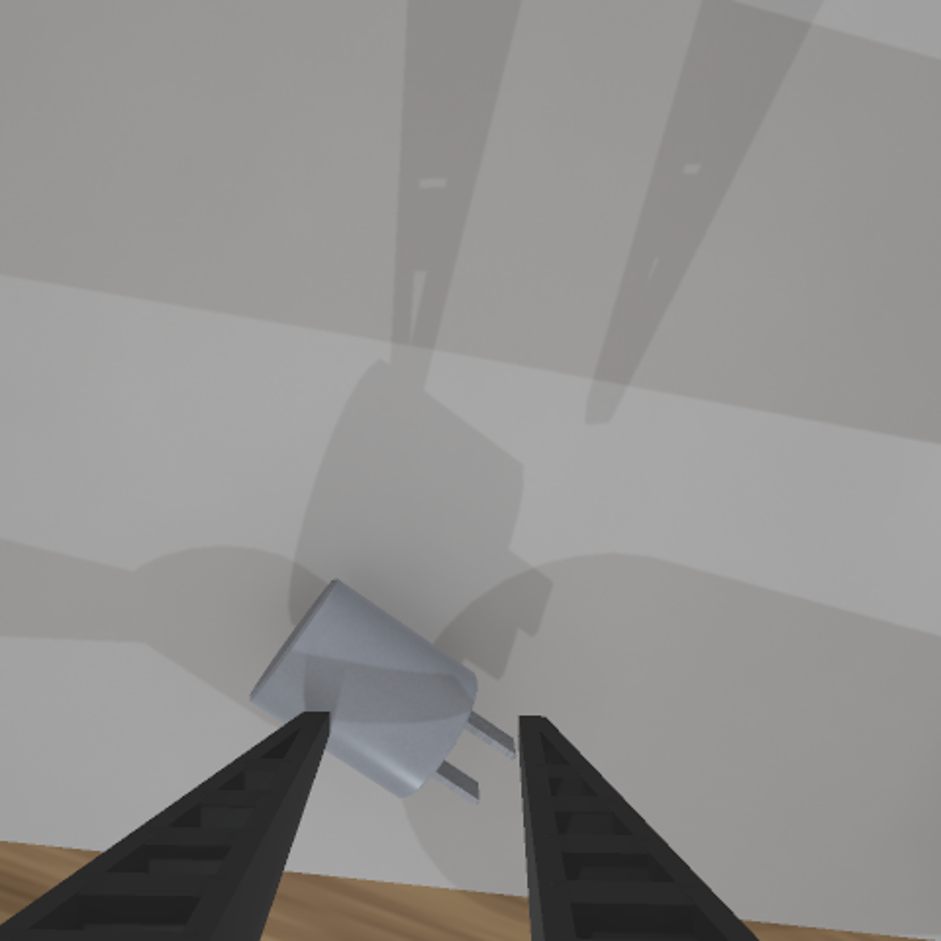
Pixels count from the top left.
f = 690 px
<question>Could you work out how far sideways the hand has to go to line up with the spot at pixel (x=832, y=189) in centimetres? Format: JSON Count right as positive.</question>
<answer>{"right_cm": 8.4}</answer>
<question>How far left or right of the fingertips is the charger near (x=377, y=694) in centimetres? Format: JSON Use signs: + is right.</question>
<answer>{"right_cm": -0.9}</answer>
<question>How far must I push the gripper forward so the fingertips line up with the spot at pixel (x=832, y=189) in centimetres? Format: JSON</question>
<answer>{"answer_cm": 3.5}</answer>
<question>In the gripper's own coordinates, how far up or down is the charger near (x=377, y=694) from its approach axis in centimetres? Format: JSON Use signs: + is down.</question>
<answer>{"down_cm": -0.5}</answer>
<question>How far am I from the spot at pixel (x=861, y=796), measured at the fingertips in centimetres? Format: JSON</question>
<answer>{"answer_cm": 11.4}</answer>
